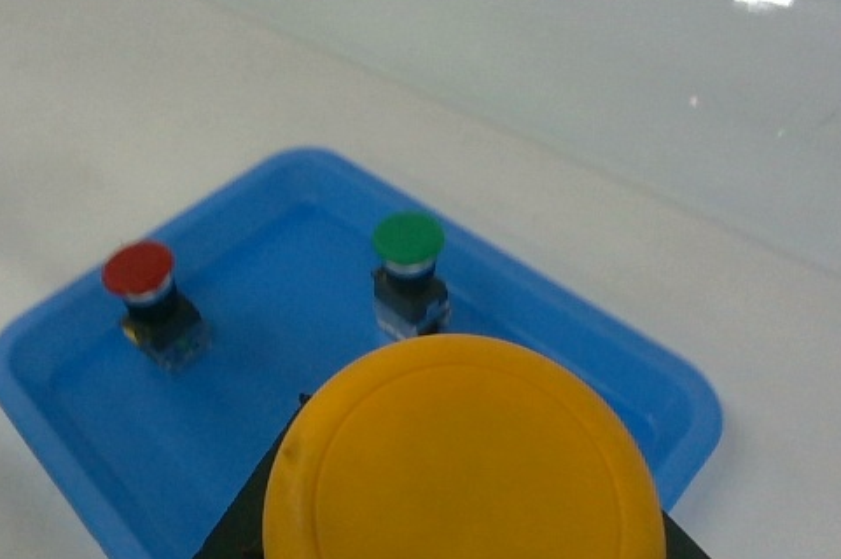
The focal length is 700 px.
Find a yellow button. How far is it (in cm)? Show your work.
Pixel: (464, 523)
Endpoints: (266, 503), (658, 503)
Apparent size = 658 - 266 = 392 px
Physical size ≈ 3.8 cm
Depth = focal length × physical size / apparent size = 700 × 3.8 / 392 = 6.8 cm
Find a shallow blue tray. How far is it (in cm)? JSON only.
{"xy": [149, 449], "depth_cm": 36.9}
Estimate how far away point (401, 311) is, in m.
0.377
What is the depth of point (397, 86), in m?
0.604
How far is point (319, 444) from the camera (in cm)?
6.8
